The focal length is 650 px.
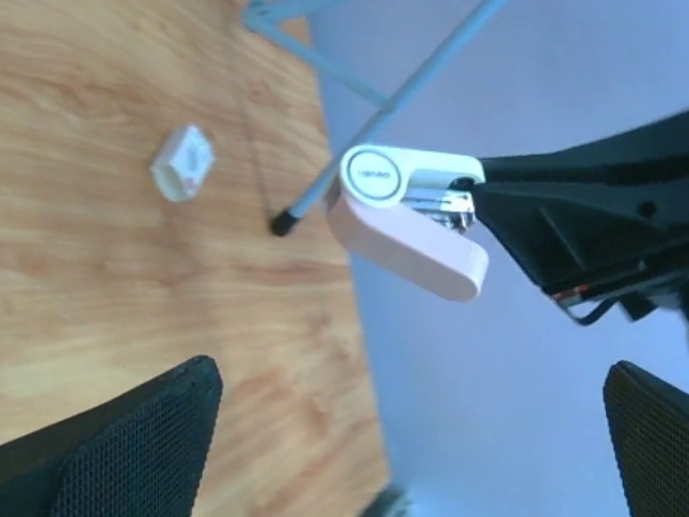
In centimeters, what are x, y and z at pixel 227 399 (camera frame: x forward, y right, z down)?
(49.0, -8.6, 10.5)

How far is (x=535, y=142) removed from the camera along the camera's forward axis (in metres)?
0.754

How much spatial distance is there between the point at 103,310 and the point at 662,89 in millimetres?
623

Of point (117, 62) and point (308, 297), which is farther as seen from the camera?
point (308, 297)

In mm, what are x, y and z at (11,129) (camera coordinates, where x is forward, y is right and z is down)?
(361, -172, -67)

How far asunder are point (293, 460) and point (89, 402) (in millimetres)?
236

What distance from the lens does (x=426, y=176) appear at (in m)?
0.251

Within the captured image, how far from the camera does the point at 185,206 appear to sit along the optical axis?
0.492 m

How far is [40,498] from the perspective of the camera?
81 mm

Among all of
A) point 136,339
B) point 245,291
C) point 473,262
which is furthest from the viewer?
point 245,291

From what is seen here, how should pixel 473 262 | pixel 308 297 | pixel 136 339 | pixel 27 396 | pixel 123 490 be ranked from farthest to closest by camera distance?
pixel 308 297 > pixel 136 339 > pixel 27 396 > pixel 473 262 > pixel 123 490

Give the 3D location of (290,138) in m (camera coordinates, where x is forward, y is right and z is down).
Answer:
(0.695, -0.054, -0.124)

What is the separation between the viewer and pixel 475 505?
0.784 meters

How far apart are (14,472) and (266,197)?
541 mm

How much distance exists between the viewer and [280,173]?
0.657 metres

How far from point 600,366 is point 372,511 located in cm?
31.0

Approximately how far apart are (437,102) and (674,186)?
54.8 centimetres

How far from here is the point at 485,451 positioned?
778 mm

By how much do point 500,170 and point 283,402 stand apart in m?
0.363

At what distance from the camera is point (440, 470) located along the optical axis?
79.8cm

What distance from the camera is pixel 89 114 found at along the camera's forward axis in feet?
1.375

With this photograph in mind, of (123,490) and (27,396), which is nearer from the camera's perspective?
(123,490)

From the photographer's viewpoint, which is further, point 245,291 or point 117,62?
point 245,291
